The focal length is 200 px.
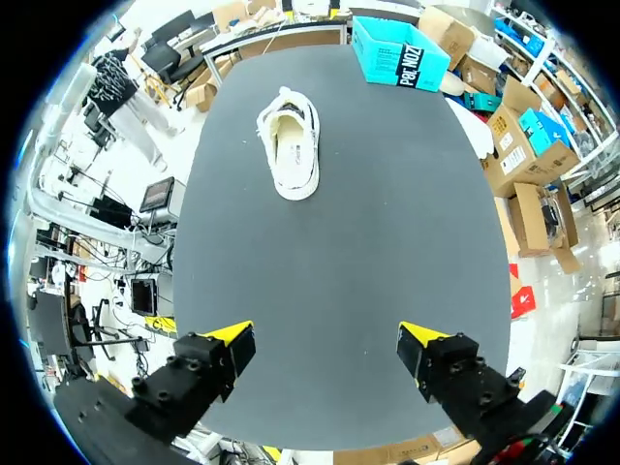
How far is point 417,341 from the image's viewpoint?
7.4 centimetres

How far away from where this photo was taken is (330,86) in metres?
0.414

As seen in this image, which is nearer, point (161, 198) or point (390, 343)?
point (390, 343)

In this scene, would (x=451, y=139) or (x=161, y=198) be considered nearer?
(x=451, y=139)

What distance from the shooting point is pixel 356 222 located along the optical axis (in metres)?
0.330

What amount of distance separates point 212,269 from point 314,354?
0.227 meters

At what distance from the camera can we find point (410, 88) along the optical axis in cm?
41.0

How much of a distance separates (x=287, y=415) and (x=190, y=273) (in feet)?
1.035

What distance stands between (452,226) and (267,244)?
333mm

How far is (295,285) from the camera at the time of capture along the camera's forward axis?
1.026 ft

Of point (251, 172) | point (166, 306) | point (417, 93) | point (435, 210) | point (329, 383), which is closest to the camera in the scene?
point (329, 383)

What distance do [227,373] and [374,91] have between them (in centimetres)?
59.6

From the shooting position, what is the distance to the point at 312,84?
42.0 cm

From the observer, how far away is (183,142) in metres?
1.424

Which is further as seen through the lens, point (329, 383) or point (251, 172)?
point (251, 172)

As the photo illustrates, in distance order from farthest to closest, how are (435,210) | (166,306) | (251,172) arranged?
(166,306) → (251,172) → (435,210)

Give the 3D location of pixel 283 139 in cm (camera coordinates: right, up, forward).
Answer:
(-7.5, 20.2, 34.3)

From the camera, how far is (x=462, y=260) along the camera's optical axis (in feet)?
1.004

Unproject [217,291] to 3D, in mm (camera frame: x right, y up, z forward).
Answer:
(-185, -77, 317)

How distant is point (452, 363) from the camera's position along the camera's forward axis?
0.055 meters

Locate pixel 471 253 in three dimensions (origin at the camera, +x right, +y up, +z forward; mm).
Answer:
(277, -12, 307)

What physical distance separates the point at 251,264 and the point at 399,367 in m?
0.300

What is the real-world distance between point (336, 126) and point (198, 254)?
38.2cm
